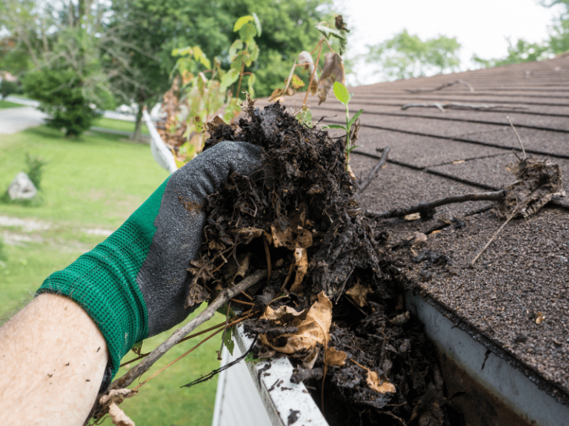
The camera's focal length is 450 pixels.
Q1. If I'm looking through this camera, how far away is the green and gray work glove at (150, 254) in cm? Leave out the unit.
A1. 32.1

Q2. Camera-to-dry stick at (187, 329) range in cm? Leave out the unit.
A2. 30.0

